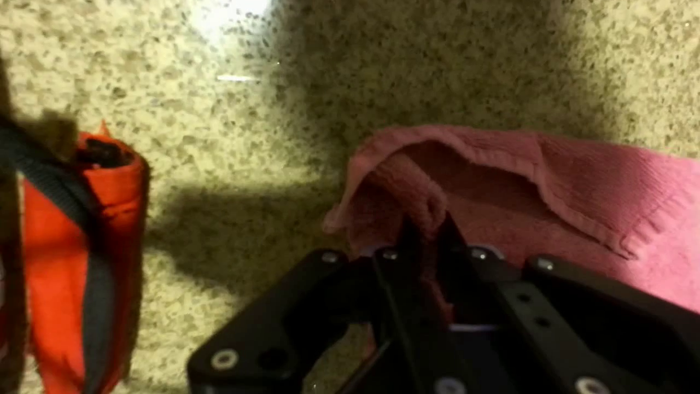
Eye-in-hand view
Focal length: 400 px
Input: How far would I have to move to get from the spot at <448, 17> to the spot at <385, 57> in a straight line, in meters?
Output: Around 0.034 m.
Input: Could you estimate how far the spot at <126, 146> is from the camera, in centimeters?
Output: Around 16.7 cm.
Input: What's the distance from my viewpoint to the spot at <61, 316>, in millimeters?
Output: Around 159 mm.
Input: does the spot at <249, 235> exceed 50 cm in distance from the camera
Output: No.
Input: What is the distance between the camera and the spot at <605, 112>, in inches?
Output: Around 8.3 in.
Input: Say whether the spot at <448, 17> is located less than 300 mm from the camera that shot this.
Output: Yes.
